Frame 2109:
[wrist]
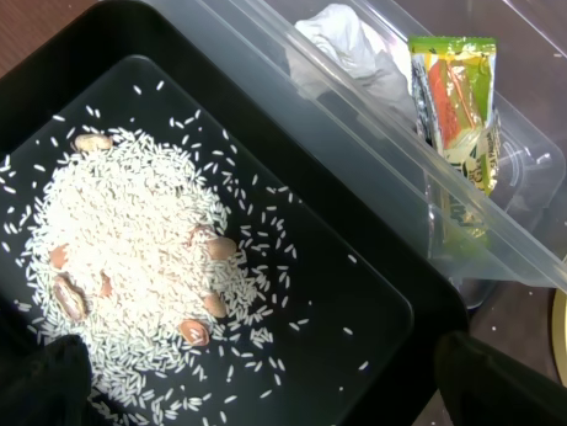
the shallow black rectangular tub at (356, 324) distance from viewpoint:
24 centimetres
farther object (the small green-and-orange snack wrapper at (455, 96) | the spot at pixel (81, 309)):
The small green-and-orange snack wrapper at (455, 96)
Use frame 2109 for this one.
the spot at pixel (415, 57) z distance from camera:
25 centimetres
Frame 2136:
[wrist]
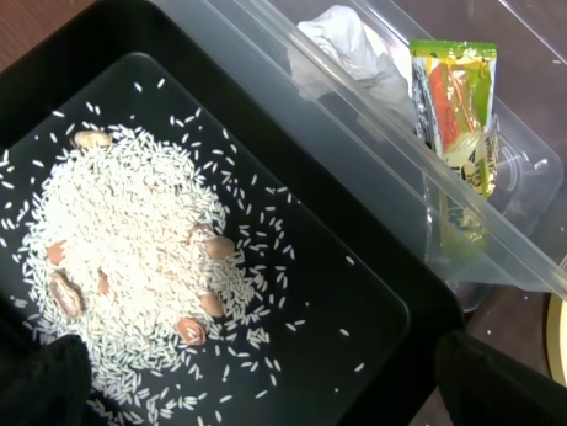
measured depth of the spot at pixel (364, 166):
20 centimetres
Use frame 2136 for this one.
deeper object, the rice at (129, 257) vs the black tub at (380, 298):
The black tub
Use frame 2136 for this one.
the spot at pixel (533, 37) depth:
32 centimetres
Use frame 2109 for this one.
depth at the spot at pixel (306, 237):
25 centimetres
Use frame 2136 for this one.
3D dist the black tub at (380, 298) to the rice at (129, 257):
15 centimetres
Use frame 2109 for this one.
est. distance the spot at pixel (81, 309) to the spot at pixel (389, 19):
28 centimetres
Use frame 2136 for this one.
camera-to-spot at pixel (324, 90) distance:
17 centimetres
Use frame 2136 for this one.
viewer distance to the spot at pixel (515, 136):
30 centimetres
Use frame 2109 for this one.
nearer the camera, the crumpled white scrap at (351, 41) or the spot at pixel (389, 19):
The crumpled white scrap at (351, 41)
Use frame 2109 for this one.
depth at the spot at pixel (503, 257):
18 centimetres
